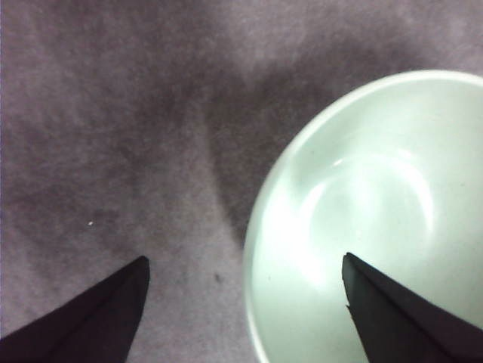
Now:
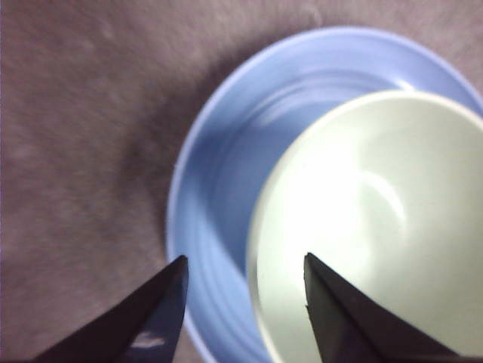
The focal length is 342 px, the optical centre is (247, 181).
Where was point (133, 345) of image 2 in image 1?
on the gripper
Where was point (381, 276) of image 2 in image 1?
out of view
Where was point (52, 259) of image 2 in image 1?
out of view
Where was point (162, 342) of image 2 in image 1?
on the gripper
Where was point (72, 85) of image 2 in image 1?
out of view
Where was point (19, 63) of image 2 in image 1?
out of view
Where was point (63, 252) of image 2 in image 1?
out of view
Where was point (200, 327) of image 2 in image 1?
out of view
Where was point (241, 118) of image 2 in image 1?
out of view
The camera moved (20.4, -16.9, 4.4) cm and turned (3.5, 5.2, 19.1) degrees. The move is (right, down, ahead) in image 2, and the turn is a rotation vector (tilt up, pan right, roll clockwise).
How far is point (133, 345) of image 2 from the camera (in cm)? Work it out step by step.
Same point in image 1: it moves with the camera, so can't triangulate
Depth by eye ≈ 7.7 cm
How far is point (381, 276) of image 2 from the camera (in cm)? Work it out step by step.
Same point in image 1: out of view, so can't triangulate
Depth by eye ≈ 19.5 cm
